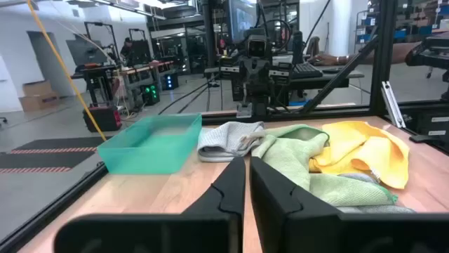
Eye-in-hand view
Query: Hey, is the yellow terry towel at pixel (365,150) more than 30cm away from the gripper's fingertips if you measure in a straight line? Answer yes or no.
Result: Yes
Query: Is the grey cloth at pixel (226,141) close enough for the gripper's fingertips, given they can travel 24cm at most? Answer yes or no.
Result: No
